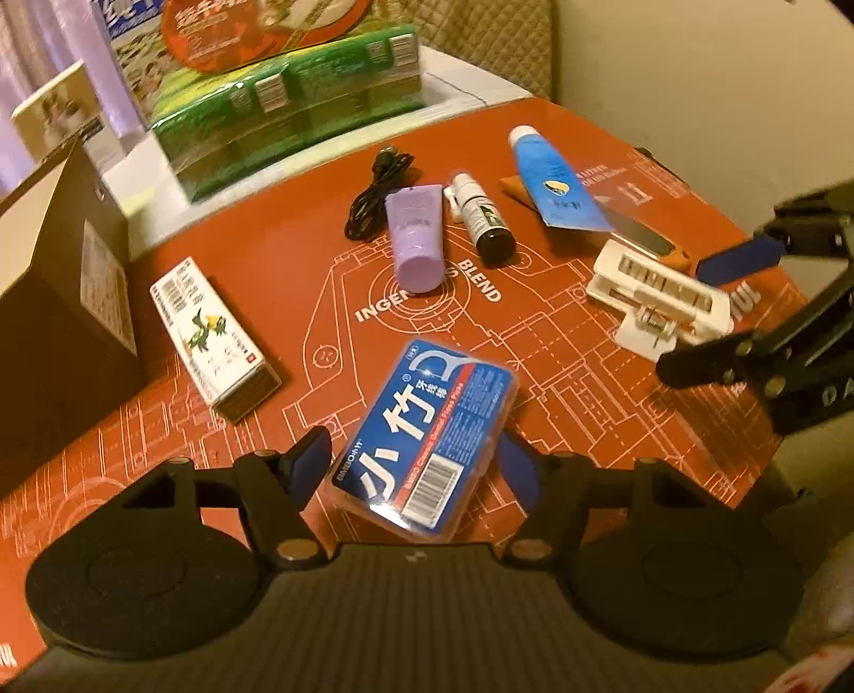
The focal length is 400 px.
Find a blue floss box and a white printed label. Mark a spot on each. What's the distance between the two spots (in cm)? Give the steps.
Blue floss box: pixel (416, 458), depth ≈ 13.8 cm
White printed label: pixel (102, 275), depth ≈ 21.6 cm
Gap in the image plane ≈ 24.0 cm
Depth gap = 21.6 − 13.8 = 7.8 cm
Straight-line distance = √(gap in the image plane² + depth gap²) = √(24.0² + 7.8²) = 25.2 cm
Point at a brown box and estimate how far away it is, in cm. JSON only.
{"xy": [84, 236], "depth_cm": 20.4}
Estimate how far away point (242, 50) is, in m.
0.28
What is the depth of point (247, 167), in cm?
33.5
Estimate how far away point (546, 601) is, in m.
0.05
